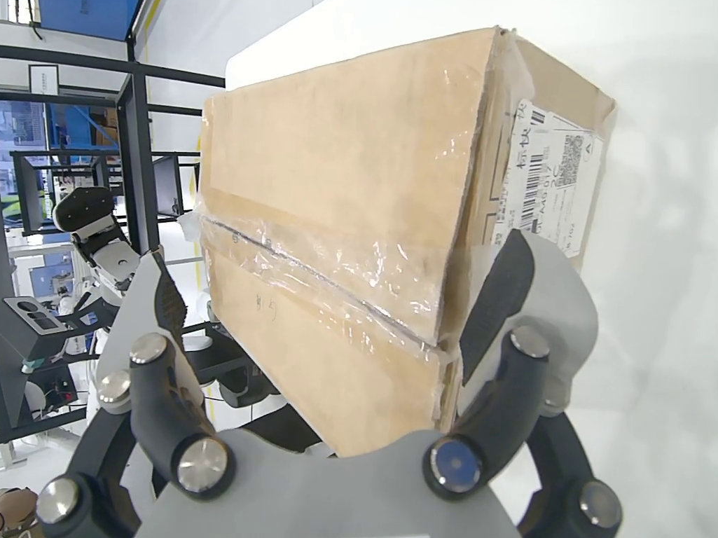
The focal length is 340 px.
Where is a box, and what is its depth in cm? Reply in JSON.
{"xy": [369, 223], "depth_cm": 18.3}
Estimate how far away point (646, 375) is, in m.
0.21
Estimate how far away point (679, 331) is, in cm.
19.5
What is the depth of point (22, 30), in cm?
292.1
